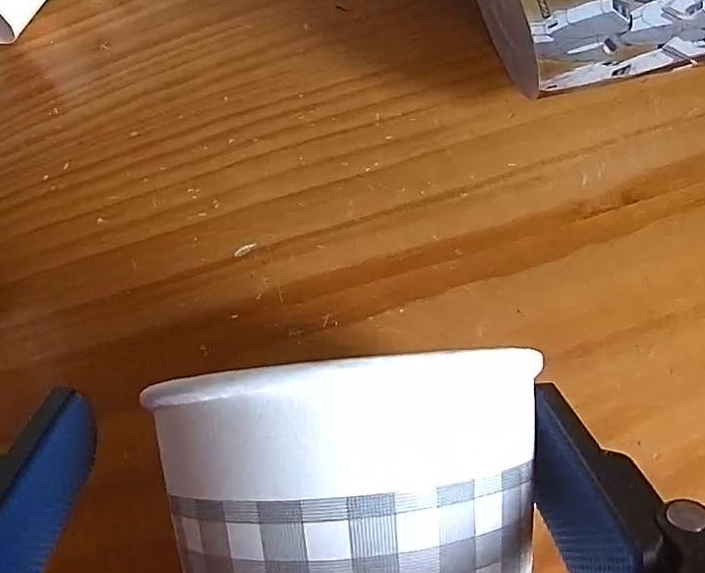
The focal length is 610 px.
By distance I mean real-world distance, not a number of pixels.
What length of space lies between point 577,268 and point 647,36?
0.062m

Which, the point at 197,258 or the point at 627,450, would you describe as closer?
the point at 627,450

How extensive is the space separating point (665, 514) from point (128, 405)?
12.9 centimetres

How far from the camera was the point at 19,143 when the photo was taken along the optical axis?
0.618ft

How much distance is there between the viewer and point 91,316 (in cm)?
16.1

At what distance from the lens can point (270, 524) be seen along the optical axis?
0.080 m

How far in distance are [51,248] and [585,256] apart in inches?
6.11

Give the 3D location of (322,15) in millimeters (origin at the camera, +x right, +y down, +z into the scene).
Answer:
(-9, -92, 192)

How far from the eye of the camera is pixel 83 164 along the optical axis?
181mm

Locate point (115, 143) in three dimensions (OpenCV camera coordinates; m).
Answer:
(-0.077, -0.046, 0.182)

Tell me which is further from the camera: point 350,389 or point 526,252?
point 526,252

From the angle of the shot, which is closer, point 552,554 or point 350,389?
point 350,389

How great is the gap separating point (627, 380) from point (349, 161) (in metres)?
0.096

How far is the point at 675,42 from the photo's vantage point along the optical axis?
0.424 feet

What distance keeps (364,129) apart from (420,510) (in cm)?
12.1

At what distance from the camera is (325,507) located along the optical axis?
0.256 ft

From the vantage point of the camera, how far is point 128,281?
164 mm

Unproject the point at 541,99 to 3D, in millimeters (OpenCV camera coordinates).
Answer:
(57, -55, 170)

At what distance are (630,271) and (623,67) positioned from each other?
0.053 meters

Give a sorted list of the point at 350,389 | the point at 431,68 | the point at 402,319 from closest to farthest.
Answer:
1. the point at 350,389
2. the point at 402,319
3. the point at 431,68

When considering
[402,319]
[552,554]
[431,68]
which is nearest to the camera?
[552,554]

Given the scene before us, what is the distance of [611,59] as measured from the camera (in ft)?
0.442

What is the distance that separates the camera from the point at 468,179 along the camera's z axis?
0.164 metres
